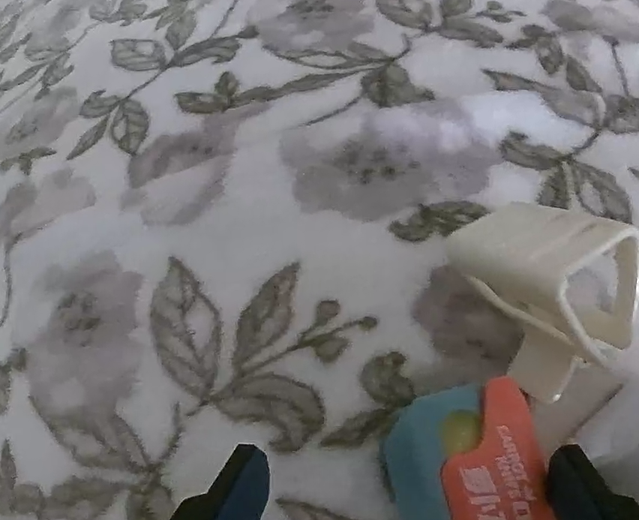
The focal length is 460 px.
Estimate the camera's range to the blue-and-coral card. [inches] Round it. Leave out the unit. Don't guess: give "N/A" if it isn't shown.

4

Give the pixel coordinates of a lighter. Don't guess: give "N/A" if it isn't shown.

N/A

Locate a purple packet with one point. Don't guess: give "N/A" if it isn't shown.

N/A

